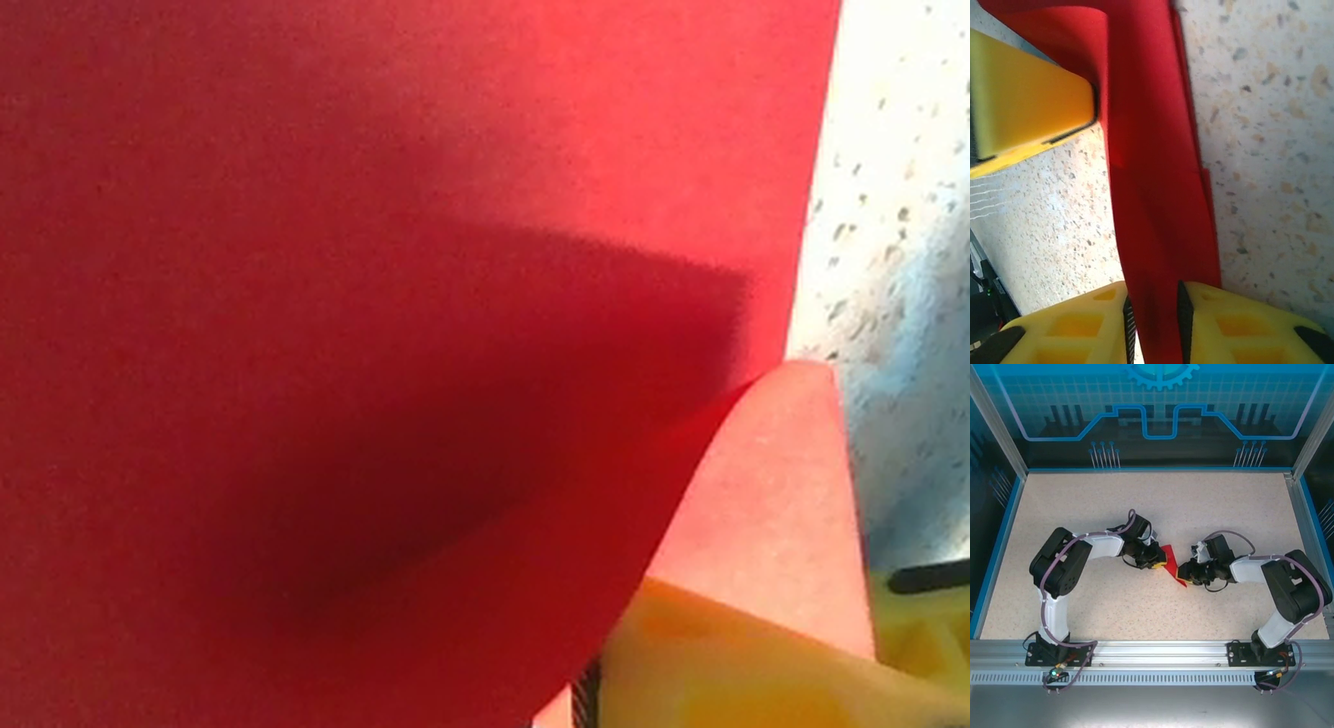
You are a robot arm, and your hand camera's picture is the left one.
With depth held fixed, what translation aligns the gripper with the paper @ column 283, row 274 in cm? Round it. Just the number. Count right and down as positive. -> -2, -4
